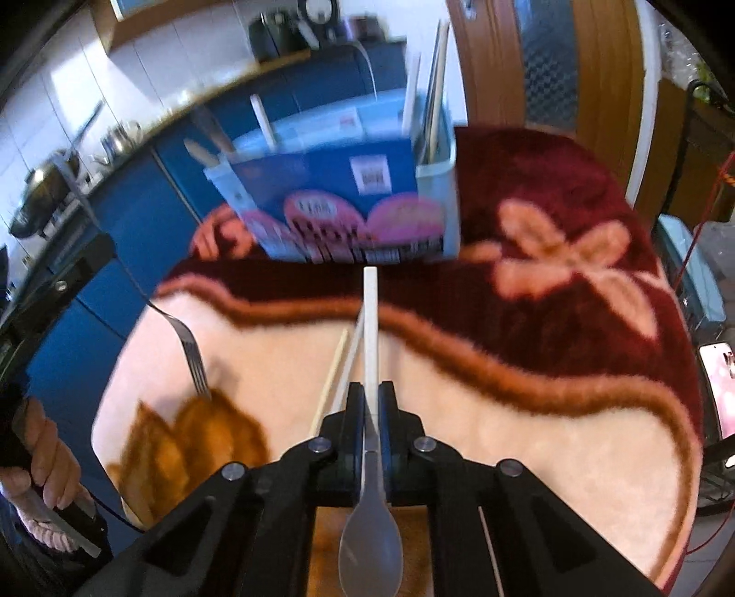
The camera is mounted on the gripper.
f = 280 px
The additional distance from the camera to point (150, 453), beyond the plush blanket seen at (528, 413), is 41 millimetres.
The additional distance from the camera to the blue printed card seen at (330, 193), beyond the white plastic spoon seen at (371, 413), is 50 millimetres.
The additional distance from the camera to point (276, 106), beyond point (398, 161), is 511 millimetres.
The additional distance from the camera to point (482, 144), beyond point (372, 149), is 179 millimetres.
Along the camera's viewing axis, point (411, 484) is 68 millimetres out.
